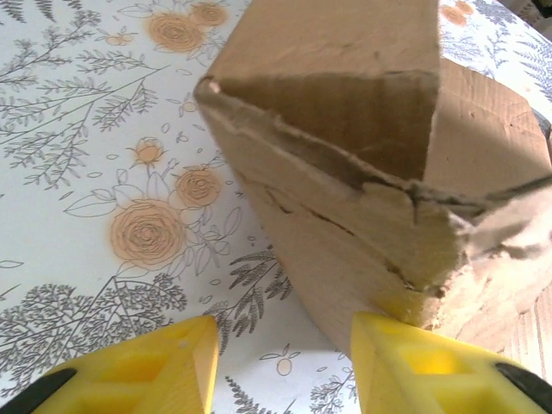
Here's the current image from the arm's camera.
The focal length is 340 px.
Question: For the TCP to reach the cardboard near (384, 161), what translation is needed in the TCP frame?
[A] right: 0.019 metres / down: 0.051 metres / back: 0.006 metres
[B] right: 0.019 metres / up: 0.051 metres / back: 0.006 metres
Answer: B

